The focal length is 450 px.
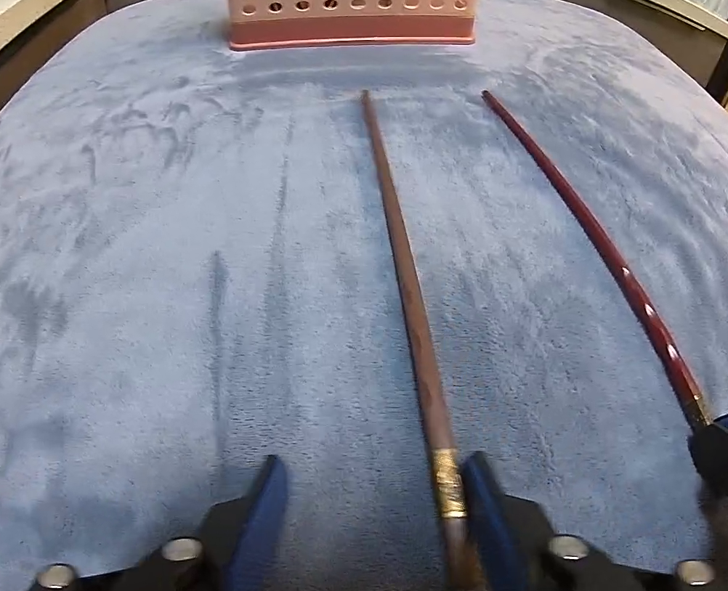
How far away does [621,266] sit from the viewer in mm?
165

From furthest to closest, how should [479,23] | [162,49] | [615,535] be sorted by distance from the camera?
[479,23]
[162,49]
[615,535]

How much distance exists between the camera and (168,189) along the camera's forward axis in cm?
18.6

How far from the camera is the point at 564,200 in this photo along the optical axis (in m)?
0.19

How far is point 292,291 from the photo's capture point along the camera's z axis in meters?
0.15

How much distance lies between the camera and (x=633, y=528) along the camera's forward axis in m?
0.10

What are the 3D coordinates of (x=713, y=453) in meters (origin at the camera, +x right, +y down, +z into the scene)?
(0.117, 0.049, 0.108)

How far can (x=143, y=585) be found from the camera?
0.06 m

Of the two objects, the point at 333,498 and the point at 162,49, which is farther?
the point at 162,49

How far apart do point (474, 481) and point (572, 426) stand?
4.6 cm

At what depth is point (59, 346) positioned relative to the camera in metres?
0.14

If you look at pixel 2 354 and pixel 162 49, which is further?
pixel 162 49

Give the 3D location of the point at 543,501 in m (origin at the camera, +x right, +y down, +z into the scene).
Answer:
(0.052, 0.058, 0.112)

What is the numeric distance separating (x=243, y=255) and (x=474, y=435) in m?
0.10

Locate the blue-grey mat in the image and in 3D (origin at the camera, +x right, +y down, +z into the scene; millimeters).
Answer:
(80, 310), at (-108, 3, 146)

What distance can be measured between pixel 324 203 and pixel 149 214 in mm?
76

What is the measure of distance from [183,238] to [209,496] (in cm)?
10.1

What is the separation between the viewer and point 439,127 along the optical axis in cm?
21.8

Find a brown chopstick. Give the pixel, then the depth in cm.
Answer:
[408, 281], 15.6 cm
